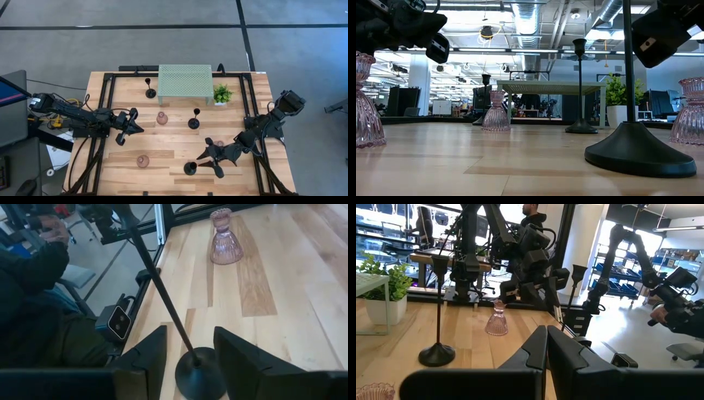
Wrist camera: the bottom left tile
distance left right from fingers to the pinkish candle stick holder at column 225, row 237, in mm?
Roughly 86mm right for the pinkish candle stick holder at column 225, row 237.
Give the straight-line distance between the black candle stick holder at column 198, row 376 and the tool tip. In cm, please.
The black candle stick holder at column 198, row 376 is 11.9cm away.
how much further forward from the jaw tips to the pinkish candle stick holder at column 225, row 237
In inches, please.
10.6in in the pointing direction.
